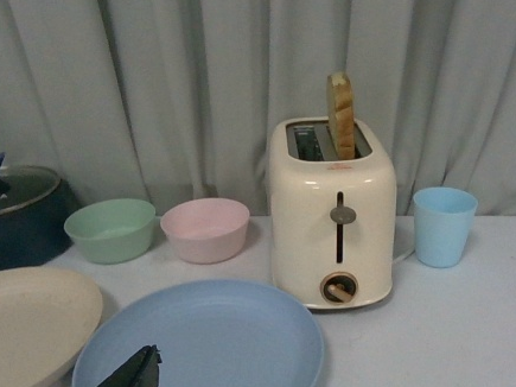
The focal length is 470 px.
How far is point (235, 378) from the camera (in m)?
0.437
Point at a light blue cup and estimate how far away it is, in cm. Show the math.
Location: (441, 202)
Edge pixels: (445, 186), (445, 267)
Apparent span = 267 - 186 = 81 px
Physical span: about 10.5 cm
Distance = focal length * physical span / apparent span = 470 * 10.5 / 81 = 60.9 cm
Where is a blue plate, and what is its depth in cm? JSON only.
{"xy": [241, 347], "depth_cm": 47.3}
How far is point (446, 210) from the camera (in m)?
0.609
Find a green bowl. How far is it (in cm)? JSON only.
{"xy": [122, 238], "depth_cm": 60.0}
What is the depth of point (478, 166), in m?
0.654
